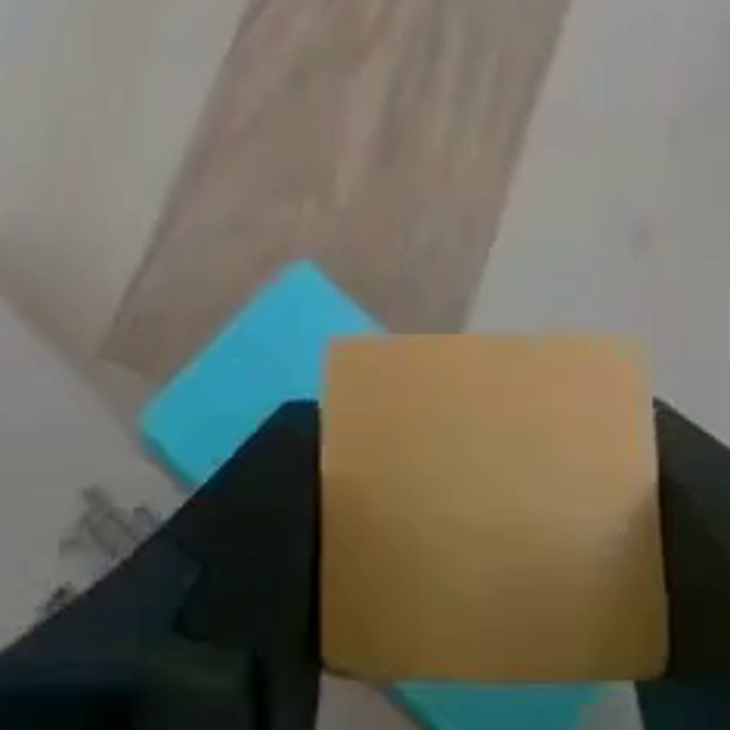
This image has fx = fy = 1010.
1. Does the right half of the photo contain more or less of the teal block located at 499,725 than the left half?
More
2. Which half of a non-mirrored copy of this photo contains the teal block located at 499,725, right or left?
Right
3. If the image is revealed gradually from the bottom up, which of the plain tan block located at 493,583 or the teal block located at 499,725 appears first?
The teal block
